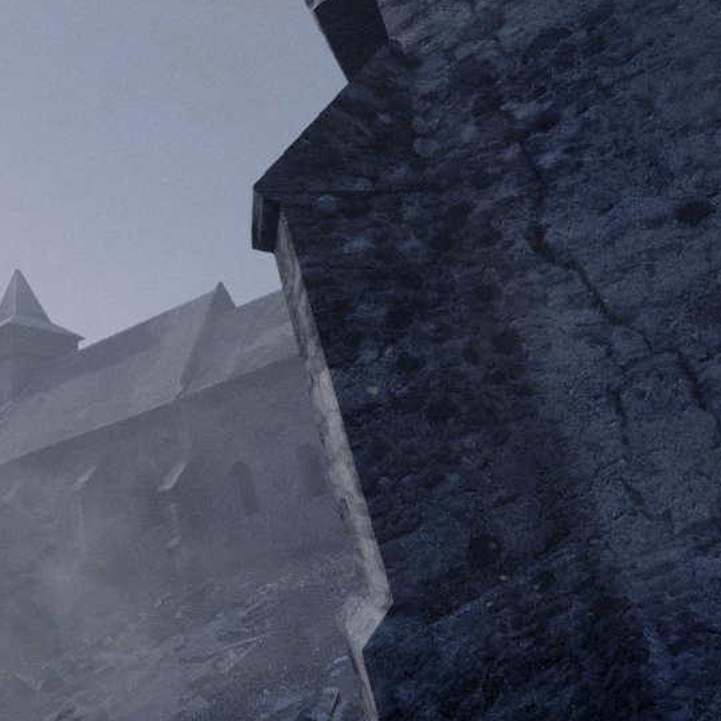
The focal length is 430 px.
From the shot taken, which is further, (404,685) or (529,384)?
(529,384)

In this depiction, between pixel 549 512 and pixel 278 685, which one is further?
pixel 278 685

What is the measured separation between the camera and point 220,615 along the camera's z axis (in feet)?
40.0

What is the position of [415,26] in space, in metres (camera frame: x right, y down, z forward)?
(0.44, -2.62, 3.25)

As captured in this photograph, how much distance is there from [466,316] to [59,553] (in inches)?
873

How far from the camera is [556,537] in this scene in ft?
8.29

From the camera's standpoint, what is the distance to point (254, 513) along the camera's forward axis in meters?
16.5

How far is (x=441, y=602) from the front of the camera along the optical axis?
221cm

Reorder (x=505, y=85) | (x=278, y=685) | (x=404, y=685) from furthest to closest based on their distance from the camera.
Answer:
1. (x=278, y=685)
2. (x=505, y=85)
3. (x=404, y=685)

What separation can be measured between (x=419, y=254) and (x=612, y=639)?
251 cm

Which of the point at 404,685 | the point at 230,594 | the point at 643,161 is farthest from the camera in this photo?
the point at 230,594

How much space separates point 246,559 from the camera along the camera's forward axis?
1618 centimetres

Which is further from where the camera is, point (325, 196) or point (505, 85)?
point (505, 85)

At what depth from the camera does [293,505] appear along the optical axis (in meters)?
15.8

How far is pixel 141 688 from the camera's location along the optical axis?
9.03 m

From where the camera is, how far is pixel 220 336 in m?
20.4

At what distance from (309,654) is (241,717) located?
1308mm

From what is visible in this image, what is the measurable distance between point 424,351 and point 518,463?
89 centimetres

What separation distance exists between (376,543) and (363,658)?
49 centimetres

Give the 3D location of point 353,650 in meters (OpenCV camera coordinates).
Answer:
(-0.03, 1.49, 2.28)

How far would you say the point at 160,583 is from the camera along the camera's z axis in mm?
16853

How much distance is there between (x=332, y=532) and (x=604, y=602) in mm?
13734

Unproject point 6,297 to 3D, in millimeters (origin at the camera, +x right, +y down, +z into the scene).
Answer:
(-21766, -3959, 27762)
